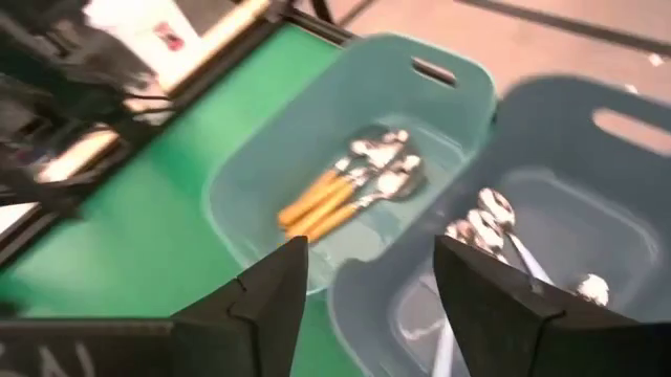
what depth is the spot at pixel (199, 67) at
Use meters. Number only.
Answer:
0.658
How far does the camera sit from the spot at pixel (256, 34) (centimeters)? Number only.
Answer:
65.0
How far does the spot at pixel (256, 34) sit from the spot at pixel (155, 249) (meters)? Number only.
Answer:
0.434
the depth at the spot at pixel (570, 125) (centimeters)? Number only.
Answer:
28.3
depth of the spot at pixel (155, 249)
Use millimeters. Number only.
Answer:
489
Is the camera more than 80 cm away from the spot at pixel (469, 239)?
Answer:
No.
